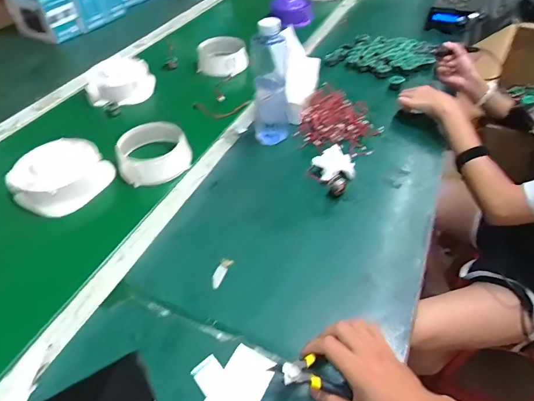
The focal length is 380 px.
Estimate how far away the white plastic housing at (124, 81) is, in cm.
89.4
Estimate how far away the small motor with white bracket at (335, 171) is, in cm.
69.4
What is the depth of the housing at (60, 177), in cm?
66.2
